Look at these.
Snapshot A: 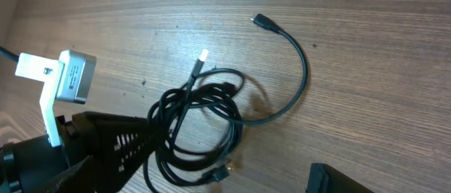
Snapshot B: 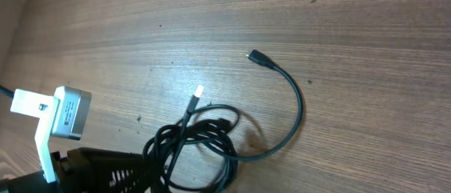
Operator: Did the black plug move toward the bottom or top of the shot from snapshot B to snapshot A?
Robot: top
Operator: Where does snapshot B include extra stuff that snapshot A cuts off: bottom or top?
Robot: top
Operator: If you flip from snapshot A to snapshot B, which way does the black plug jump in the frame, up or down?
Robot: down
